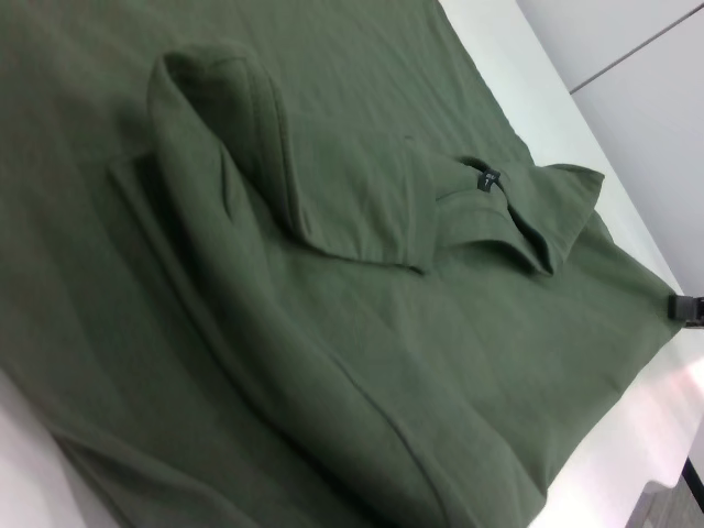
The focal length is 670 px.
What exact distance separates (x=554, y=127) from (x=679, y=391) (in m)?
0.304

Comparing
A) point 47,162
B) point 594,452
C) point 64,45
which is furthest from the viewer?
point 594,452

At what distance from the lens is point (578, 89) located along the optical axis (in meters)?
0.928

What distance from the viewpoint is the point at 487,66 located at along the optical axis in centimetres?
65.0

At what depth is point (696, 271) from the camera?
2.910ft

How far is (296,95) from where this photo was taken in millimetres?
343

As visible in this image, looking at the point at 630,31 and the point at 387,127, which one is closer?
the point at 387,127

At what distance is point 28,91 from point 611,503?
13.99 inches

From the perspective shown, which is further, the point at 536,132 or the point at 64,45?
the point at 536,132

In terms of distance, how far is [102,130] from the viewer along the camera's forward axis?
8.97 inches

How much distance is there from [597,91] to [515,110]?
332 millimetres

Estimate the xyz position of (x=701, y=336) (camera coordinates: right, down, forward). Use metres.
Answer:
(0.405, 0.076, 0.769)

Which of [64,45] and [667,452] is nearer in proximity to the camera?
[64,45]

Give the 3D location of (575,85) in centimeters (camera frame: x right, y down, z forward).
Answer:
(31.7, -25.3, 92.8)

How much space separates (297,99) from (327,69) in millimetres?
51

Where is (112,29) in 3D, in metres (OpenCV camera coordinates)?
(-0.089, -0.092, 0.259)

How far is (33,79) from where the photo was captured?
216 millimetres

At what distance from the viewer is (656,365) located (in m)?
0.578

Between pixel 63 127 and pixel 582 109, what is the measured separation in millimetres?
843

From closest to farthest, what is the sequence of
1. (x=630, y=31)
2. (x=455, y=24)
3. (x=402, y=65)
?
(x=402, y=65), (x=455, y=24), (x=630, y=31)

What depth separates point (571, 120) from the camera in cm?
81.2

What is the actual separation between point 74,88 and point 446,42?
39.7 centimetres

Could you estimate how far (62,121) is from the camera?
217mm
